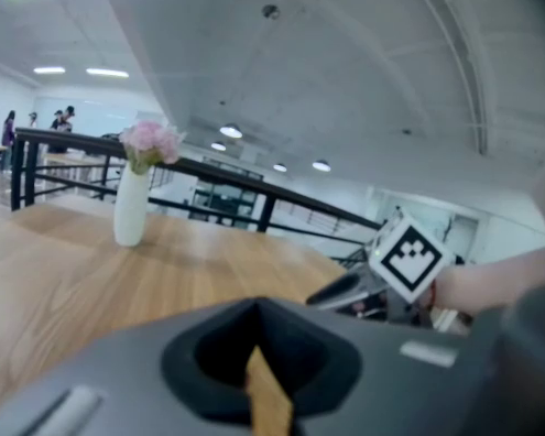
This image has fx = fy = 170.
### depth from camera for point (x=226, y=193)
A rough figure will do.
Around 6.09 m.

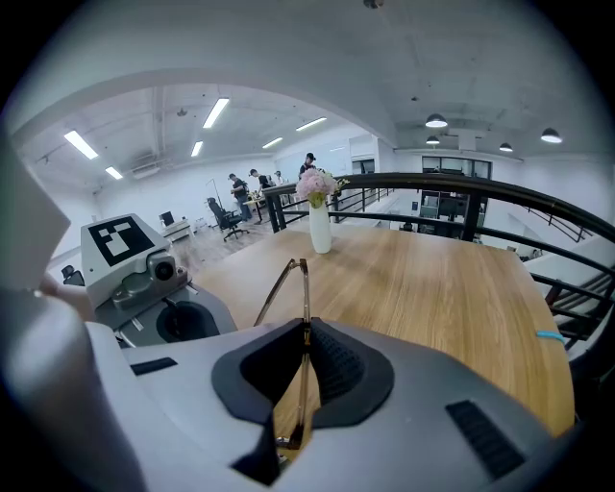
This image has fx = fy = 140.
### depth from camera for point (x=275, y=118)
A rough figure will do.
Around 3.47 m.

